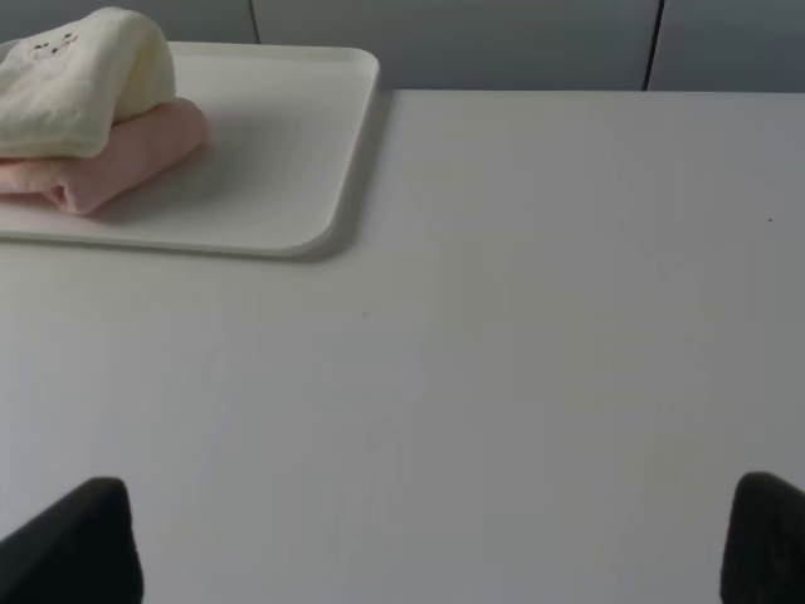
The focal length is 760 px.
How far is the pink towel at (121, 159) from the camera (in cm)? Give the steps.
True size ≈ 14.1 cm
Endpoints: (28, 193), (208, 129)
Apparent size = sqrt((208 - 28)^2 + (193 - 129)^2) = 191 px
Depth = focal length * true size / apparent size = 760 * 14.1 / 191 = 56.1 cm
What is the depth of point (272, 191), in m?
0.571
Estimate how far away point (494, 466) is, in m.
0.410
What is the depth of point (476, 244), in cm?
52.5
